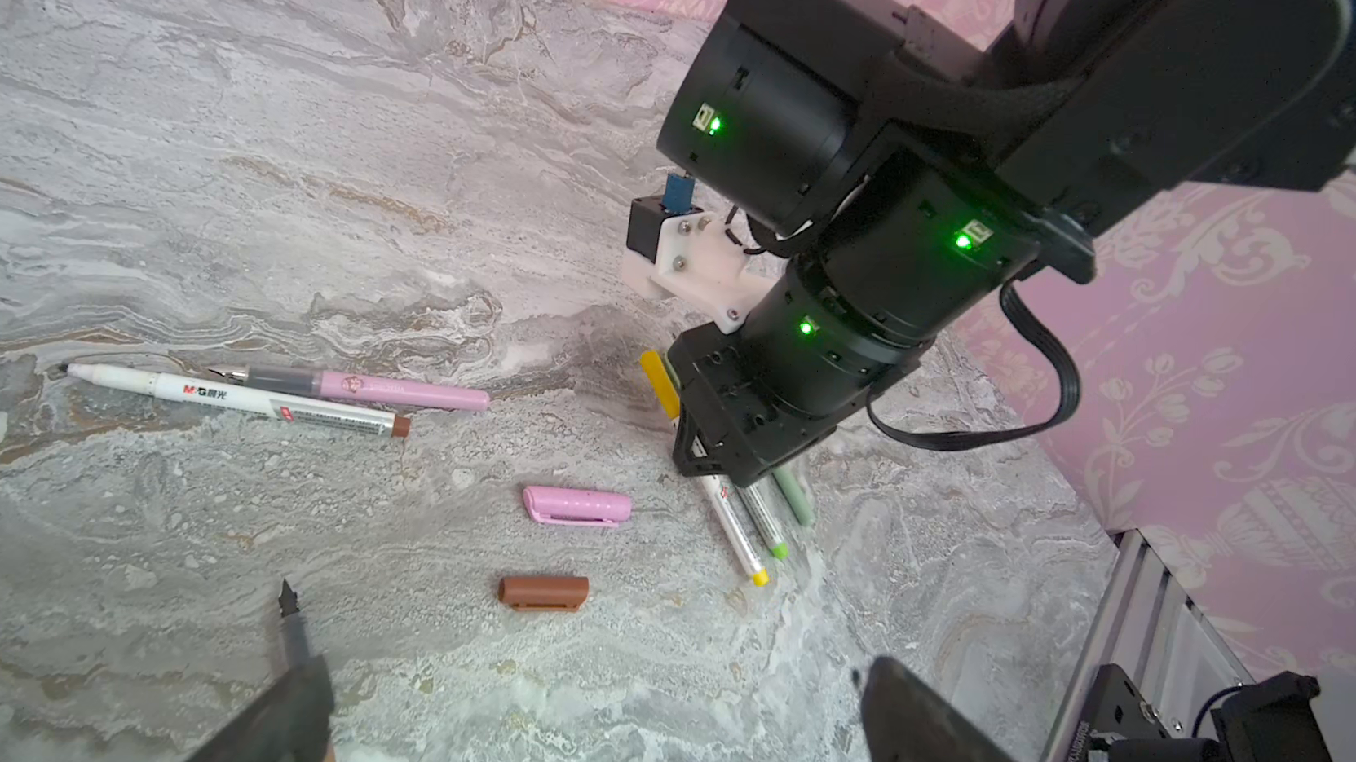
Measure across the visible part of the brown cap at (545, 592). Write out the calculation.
Physical size ~ 4.2 cm
Edge pixels: (498, 591), (587, 594)
Size in pixels = sqrt((587 - 498)**2 + (594 - 591)**2) = 89 px
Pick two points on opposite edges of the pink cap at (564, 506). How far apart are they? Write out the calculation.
Physical size ~ 5.7 cm
Edge pixels: (524, 503), (630, 512)
Size in pixels = sqrt((630 - 524)**2 + (512 - 503)**2) = 106 px
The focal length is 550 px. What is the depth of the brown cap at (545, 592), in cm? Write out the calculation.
Distance = focal length * physical size / size in pixels = 550 * 4.2 / 89 = 26.0 cm
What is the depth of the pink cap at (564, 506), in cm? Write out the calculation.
Distance = focal length * physical size / size in pixels = 550 * 5.7 / 106 = 29.6 cm
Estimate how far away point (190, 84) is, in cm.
30.8
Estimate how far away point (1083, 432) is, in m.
0.589
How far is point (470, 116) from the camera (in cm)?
40.3
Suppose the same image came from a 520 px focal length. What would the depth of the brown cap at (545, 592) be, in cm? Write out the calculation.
Distance = focal length * physical size / size in pixels = 520 * 4.2 / 89 = 24.5 cm
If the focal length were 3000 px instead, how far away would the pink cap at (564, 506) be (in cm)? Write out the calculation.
Distance = focal length * physical size / size in pixels = 3000 * 5.7 / 106 = 161.3 cm
